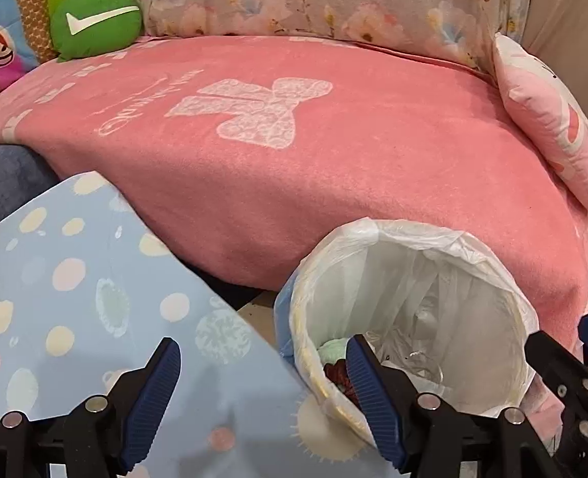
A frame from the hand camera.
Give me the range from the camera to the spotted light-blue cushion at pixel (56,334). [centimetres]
23.4 centimetres from the camera.
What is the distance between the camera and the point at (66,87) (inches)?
23.3 inches from the camera.
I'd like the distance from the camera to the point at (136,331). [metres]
Approximately 0.251 metres.
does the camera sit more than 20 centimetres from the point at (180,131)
yep
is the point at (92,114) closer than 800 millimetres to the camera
yep
